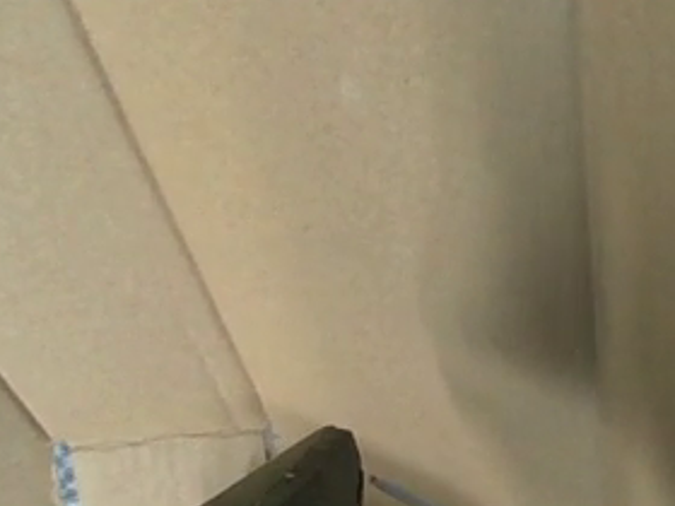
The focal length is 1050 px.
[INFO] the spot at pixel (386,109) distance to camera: 0.137m
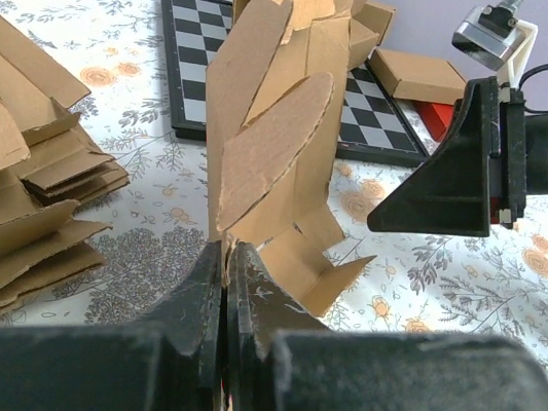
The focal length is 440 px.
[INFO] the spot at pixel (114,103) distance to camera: 0.445m
